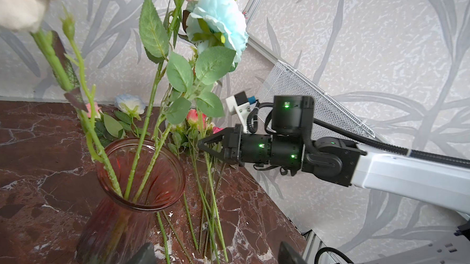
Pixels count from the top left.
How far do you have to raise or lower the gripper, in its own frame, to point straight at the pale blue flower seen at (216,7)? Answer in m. 0.130 up
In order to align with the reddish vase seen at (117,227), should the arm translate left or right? left
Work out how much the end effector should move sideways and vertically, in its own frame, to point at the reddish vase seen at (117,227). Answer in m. 0.123 left, 0.092 down
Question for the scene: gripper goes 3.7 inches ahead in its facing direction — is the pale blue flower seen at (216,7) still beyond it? Yes.
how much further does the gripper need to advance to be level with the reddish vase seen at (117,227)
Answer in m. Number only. 0.096
